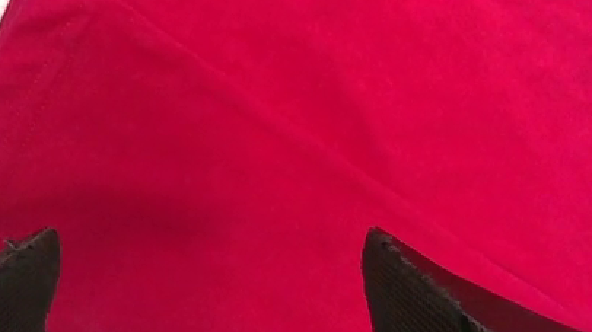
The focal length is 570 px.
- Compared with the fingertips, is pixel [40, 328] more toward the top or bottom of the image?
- bottom
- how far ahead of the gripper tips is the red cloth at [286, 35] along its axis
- 11.4 centimeters
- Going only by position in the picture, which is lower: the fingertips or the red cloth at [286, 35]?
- the fingertips
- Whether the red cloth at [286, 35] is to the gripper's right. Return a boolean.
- true
